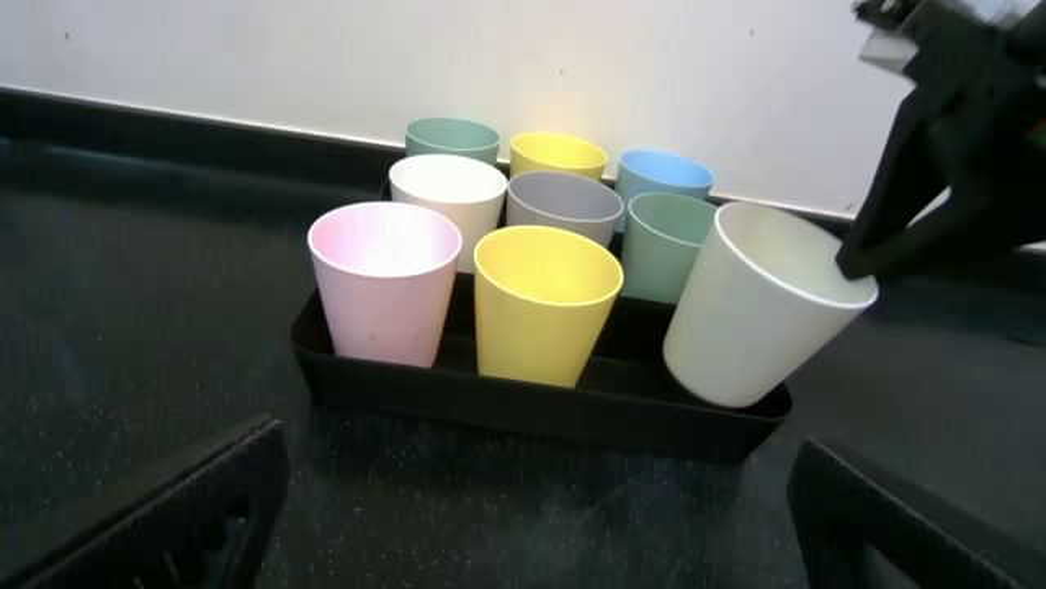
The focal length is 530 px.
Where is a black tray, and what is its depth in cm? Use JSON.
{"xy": [540, 416], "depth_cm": 27.4}
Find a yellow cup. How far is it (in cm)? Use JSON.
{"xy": [545, 303], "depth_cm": 24.2}
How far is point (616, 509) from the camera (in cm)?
25.7
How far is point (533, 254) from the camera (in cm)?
29.5
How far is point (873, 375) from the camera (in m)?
0.38
